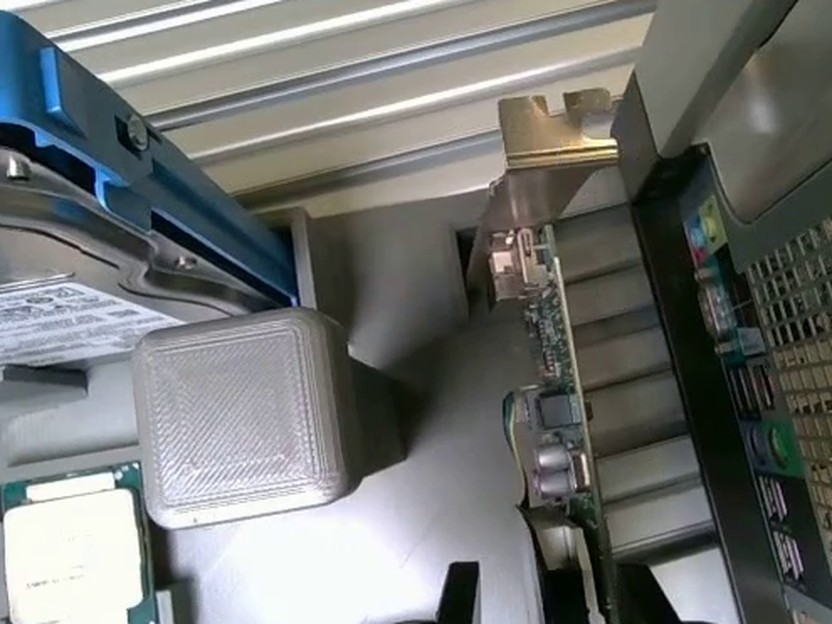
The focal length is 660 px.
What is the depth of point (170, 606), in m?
0.220
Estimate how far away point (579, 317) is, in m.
0.244
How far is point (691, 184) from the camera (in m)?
0.209
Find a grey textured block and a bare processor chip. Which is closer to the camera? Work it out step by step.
Grey textured block: at (244, 412), depth ≈ 9.7 cm
Bare processor chip: at (74, 557), depth ≈ 21.9 cm
Depths: 9.7 < 21.9
Closer to the camera: grey textured block
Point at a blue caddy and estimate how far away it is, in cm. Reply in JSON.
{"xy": [96, 113], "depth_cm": 11.0}
